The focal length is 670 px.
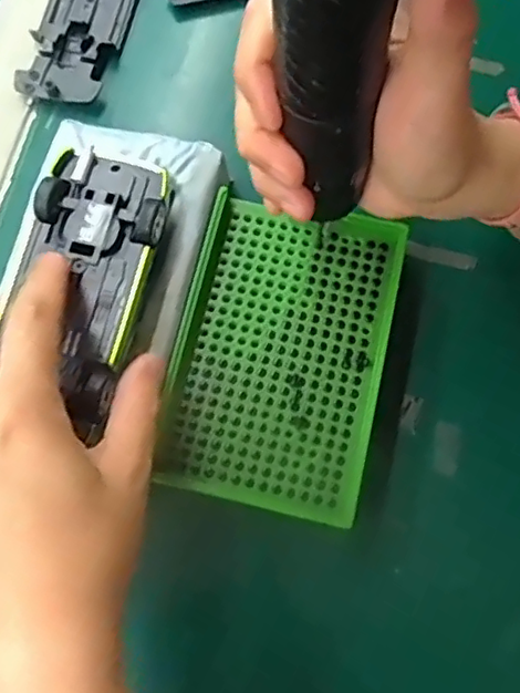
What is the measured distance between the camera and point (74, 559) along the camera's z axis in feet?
0.682

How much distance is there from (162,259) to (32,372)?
0.315ft

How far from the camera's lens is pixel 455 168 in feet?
0.749

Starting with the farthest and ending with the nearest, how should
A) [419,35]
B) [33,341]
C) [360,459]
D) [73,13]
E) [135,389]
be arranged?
[73,13], [360,459], [135,389], [33,341], [419,35]

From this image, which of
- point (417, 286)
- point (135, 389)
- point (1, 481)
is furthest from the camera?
point (417, 286)

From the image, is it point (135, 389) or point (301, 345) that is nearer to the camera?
point (135, 389)

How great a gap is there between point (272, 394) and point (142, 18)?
23.0cm

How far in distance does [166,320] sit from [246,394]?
48 millimetres

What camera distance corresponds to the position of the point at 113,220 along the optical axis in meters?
0.282

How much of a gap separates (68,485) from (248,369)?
4.36 inches

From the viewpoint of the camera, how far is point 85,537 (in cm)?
21.1

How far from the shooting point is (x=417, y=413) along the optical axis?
311 millimetres

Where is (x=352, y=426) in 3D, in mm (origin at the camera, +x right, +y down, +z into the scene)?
(41, 35, 297)

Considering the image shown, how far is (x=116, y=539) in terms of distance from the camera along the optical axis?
0.219m

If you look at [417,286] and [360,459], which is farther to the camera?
[417,286]

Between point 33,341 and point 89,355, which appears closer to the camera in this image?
point 33,341

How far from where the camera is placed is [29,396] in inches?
8.70

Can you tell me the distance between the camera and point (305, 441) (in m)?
0.296

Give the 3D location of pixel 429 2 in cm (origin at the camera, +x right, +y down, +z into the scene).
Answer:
(4.3, -8.8, 16.8)

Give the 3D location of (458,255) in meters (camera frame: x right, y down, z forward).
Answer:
(0.097, -0.045, 0.326)

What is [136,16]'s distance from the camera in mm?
373

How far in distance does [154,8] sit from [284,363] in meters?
0.219

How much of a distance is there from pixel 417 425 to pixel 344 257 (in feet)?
0.279
